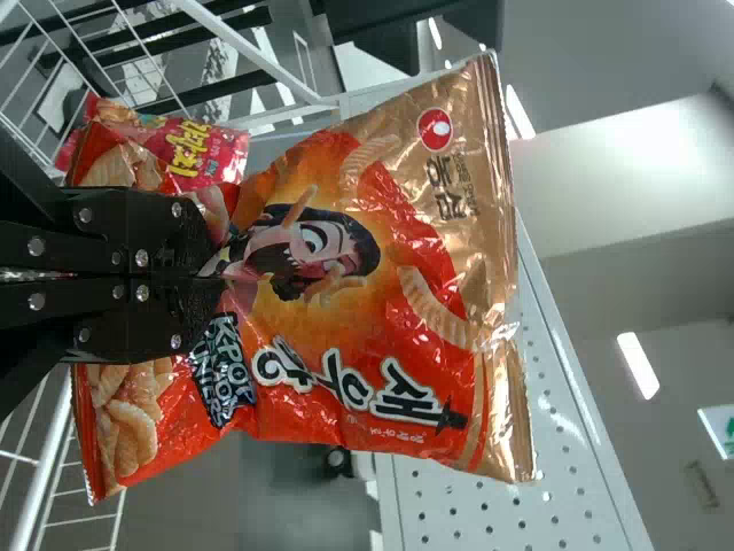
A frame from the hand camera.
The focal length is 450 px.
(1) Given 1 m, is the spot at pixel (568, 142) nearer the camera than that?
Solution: No
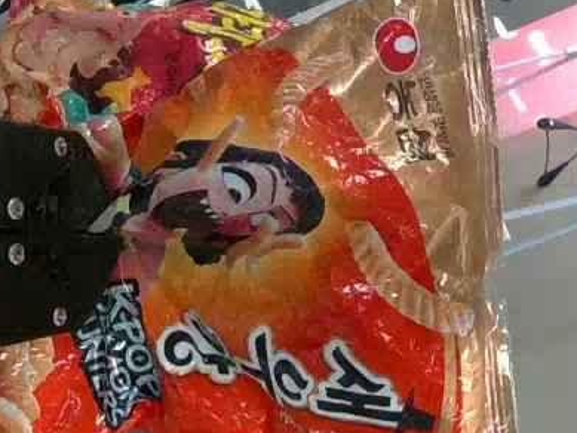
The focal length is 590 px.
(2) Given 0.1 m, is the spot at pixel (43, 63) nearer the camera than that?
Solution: No
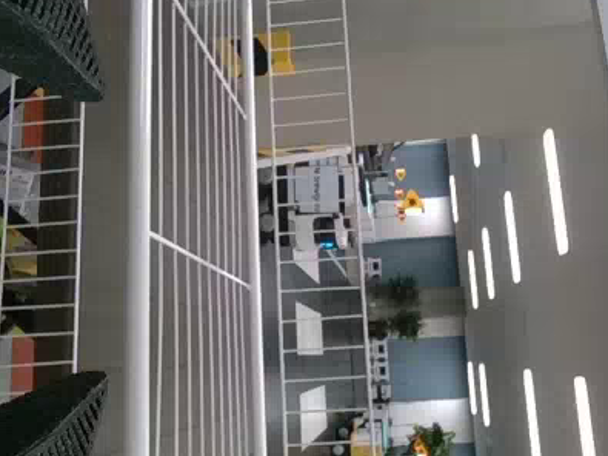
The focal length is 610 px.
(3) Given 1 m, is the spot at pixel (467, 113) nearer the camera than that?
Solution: No
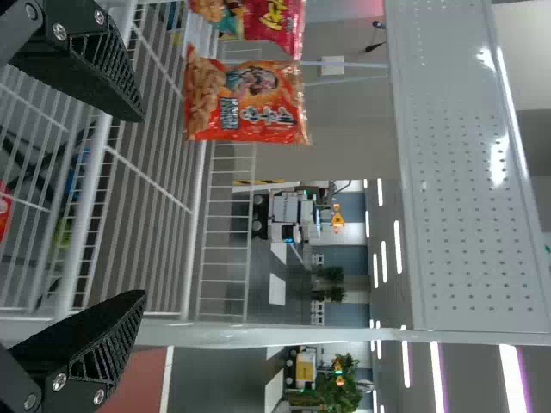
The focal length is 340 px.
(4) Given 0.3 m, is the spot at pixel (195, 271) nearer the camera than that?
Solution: No
